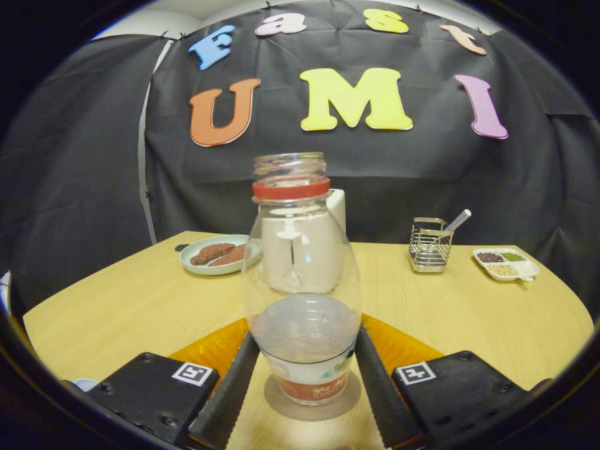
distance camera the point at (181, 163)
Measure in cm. 79.7 centimetres
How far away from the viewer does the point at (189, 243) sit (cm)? 63.4 centimetres
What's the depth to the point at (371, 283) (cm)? 35.1 centimetres
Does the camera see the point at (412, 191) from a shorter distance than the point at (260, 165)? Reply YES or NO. NO
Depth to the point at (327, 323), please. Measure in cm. 9.1 centimetres
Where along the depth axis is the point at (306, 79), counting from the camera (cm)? 59.3 centimetres
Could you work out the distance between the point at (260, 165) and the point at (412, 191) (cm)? 58.0 centimetres
